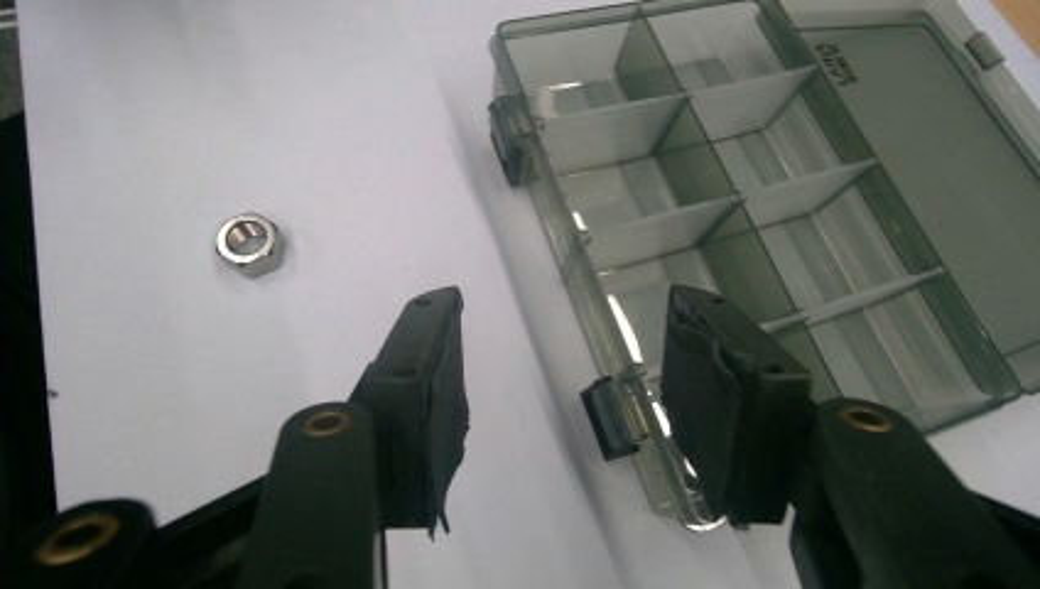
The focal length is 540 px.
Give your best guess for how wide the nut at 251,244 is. approx. 25 mm
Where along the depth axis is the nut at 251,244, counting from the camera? approx. 208 mm
